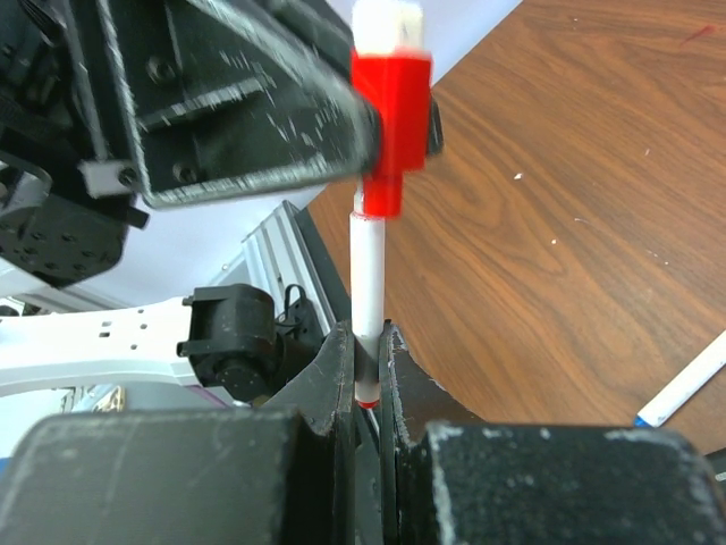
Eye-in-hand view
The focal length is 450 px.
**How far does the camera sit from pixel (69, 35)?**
About 127 mm

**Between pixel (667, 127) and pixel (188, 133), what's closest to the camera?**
Pixel (188, 133)

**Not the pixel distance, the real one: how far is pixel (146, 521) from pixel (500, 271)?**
About 394 mm

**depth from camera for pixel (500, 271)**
About 400 mm

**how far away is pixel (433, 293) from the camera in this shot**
About 435 mm

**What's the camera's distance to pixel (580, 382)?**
About 320 mm

